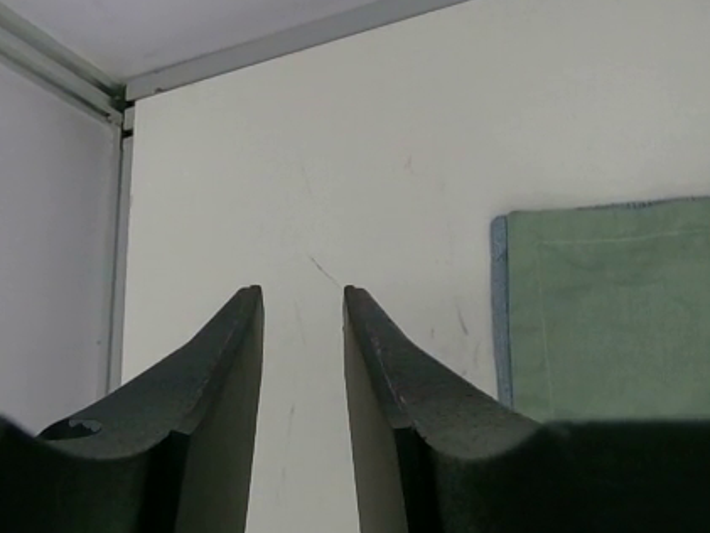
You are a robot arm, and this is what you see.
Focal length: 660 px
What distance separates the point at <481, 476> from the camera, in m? Its depth is about 0.04 metres.
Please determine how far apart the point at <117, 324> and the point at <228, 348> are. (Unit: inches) roughly 18 inches
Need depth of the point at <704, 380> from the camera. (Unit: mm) Around 353 millimetres.
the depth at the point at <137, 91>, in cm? Estimated at 58 centimetres.
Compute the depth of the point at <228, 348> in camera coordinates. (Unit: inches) Maybe 4 inches.
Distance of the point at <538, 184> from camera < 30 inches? yes
